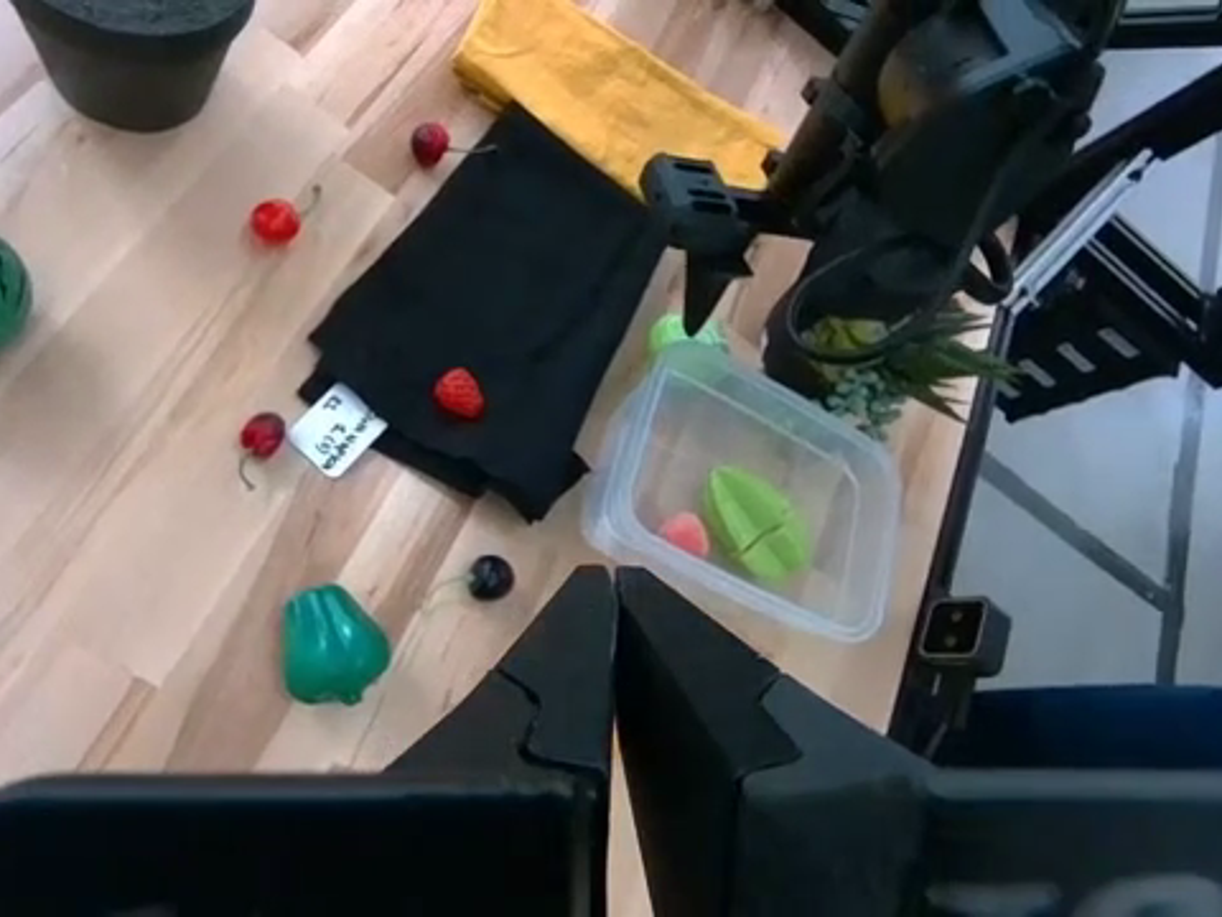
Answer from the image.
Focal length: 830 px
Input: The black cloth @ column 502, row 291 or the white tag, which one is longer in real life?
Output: black cloth
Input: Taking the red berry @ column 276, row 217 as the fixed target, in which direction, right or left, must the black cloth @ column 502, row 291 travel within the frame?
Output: left
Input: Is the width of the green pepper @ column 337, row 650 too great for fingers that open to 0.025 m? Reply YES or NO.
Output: YES
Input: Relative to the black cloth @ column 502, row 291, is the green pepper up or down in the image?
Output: down
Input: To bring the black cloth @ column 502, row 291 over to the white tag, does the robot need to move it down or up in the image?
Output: down
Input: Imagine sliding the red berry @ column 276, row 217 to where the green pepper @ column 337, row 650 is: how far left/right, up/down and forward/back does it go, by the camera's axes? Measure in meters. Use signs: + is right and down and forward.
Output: 0.049, 0.217, -0.061
